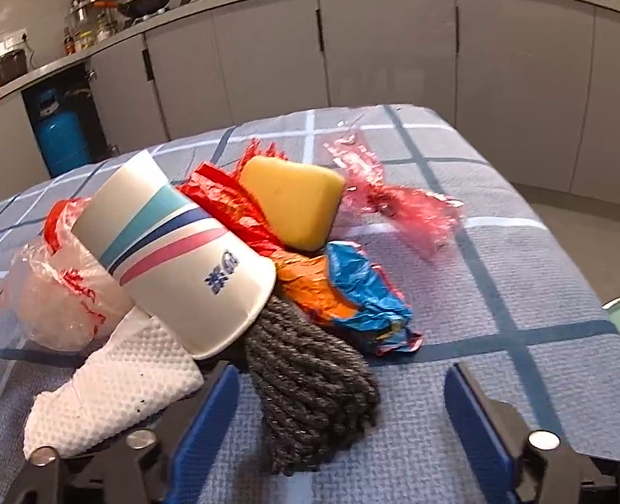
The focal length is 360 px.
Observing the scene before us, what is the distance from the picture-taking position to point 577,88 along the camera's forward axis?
0.79 meters

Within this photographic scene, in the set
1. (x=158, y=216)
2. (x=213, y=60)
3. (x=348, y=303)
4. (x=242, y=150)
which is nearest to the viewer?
(x=158, y=216)

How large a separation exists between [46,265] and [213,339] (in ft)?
0.34

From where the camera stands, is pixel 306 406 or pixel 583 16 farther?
pixel 583 16

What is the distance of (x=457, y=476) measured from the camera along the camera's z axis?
0.11 m

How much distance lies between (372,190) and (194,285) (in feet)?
0.47

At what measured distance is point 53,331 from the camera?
0.16 metres

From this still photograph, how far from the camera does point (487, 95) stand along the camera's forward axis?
0.95 metres

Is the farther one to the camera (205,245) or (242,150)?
(242,150)

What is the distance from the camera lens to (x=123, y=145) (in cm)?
171.1

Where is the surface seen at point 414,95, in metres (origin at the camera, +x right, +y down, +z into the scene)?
(0.322, -0.502, 1.052)

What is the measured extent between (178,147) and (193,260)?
1.146ft

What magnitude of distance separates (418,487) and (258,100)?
53.74 inches

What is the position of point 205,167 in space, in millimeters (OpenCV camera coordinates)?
(-58, -47, 192)

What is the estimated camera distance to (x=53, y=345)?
16.2cm

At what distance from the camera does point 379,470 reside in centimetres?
11.8

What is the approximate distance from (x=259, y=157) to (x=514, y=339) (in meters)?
0.19

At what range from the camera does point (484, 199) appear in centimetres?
25.7

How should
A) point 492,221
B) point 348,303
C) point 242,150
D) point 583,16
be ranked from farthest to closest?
point 583,16 > point 242,150 > point 492,221 > point 348,303

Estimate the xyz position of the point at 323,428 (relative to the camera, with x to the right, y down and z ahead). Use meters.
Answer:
(0.004, 0.059, 0.112)

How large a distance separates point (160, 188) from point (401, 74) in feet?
3.56

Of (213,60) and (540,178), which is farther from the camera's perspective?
(213,60)

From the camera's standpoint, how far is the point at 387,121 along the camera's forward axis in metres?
0.42
